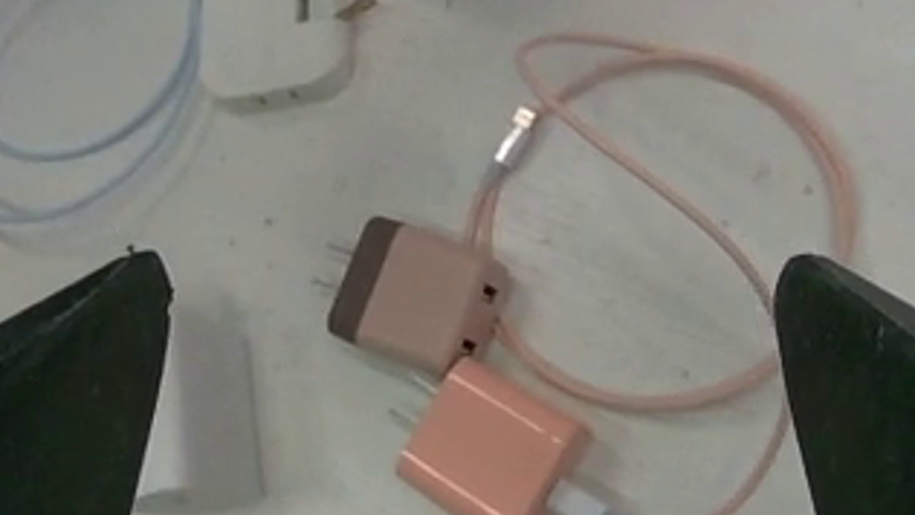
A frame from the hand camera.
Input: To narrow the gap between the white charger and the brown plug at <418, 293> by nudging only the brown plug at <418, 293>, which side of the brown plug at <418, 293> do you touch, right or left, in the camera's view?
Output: Right.
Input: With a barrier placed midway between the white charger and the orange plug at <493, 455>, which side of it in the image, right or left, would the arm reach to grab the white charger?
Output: Left.
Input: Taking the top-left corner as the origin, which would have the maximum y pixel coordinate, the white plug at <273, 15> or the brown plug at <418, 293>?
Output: The brown plug.
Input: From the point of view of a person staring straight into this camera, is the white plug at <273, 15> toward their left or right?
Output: Right.
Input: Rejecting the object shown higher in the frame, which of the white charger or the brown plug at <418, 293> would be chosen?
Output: The white charger.
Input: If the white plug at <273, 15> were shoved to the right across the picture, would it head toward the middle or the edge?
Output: The middle.
